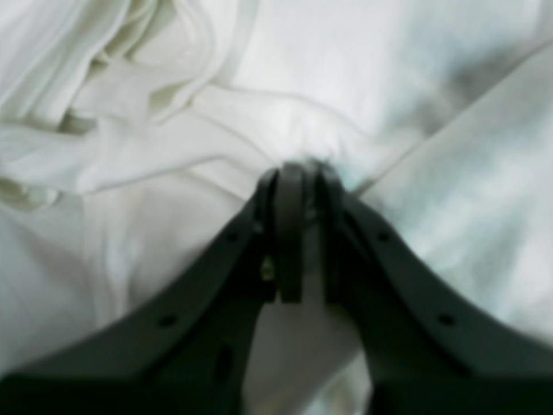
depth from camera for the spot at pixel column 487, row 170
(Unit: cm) approximately 10.1 cm
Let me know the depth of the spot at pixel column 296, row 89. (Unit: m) approximately 0.122 m
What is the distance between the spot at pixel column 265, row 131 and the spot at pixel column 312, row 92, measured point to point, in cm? approximately 2.3 cm
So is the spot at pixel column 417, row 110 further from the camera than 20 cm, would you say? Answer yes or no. no
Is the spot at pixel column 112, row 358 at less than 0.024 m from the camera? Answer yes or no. no
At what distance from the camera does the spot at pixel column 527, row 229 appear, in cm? approximately 10.3 cm
